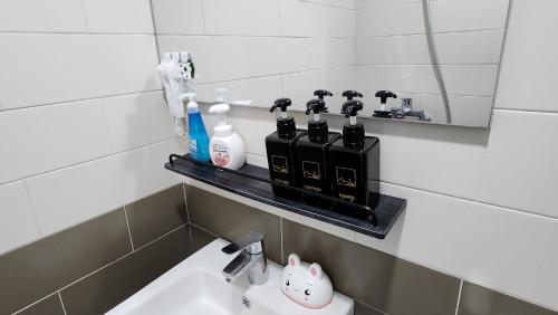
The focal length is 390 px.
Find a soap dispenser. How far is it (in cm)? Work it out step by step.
Pixel: (316, 151)
Opposite edges: (314, 203), (319, 89)
Size in pixels = √((319 − 314)² + (203 − 89)²) = 114 px
True size ≈ 21.0 cm
Depth = focal length × true size ÷ size in pixels = 390 × 21.0 ÷ 114 = 71.8 cm
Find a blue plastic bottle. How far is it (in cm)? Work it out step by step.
Pixel: (196, 132)
Opposite edges: (190, 93), (201, 161)
Size in pixels = √((201 − 190)² + (161 − 93)²) = 69 px
True size ≈ 17.0 cm
Depth = focal length × true size ÷ size in pixels = 390 × 17.0 ÷ 69 = 96.1 cm
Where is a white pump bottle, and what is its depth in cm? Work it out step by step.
Pixel: (225, 141)
Opposite edges: (217, 104), (232, 169)
Size in pixels = √((232 − 217)² + (169 − 104)²) = 67 px
True size ≈ 15.4 cm
Depth = focal length × true size ÷ size in pixels = 390 × 15.4 ÷ 67 = 89.6 cm
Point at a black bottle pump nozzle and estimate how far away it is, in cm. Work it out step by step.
Pixel: (353, 125)
Opposite edges: (352, 99), (354, 148)
Size in pixels = √((354 − 352)² + (148 − 99)²) = 49 px
True size ≈ 8.2 cm
Depth = focal length × true size ÷ size in pixels = 390 × 8.2 ÷ 49 = 65.3 cm
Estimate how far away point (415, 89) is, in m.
0.659
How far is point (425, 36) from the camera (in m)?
0.640
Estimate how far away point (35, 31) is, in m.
0.801
